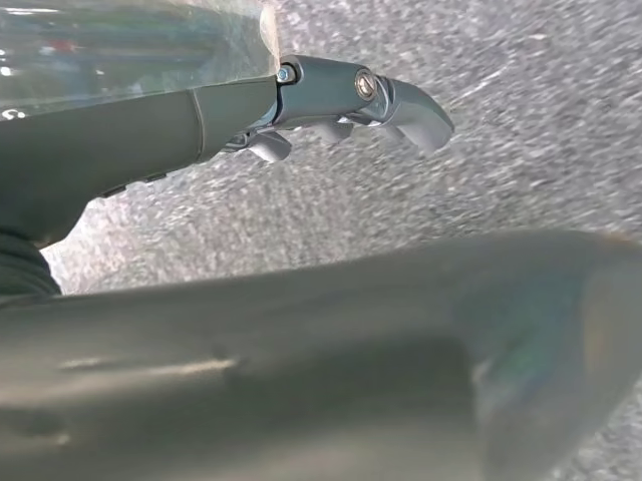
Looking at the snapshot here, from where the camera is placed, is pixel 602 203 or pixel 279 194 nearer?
pixel 602 203

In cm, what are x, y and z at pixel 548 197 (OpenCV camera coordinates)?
(21.5, -4.0, 40.3)

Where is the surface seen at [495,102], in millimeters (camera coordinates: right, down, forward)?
(170, -135, 416)

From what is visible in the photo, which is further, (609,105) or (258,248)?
(258,248)

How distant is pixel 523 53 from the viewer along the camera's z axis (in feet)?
1.318

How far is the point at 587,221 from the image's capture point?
0.390m

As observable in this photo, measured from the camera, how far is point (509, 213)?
0.419 m

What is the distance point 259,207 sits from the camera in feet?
1.777

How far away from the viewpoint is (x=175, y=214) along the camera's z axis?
60.1 cm

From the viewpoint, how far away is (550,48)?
15.42 inches

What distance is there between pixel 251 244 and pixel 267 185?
7.7 cm

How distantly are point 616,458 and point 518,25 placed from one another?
0.416m

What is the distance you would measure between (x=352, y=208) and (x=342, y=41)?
0.186 meters

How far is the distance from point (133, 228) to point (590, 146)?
580mm

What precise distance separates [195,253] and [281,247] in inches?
5.32

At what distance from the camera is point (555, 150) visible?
15.63 inches

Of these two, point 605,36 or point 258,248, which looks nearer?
point 605,36

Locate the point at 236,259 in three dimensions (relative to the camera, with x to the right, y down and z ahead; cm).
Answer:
(-10.9, 2.4, 56.2)

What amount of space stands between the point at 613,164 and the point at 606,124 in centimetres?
3.7

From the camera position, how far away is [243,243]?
55.5 centimetres

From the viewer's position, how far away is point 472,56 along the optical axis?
421mm
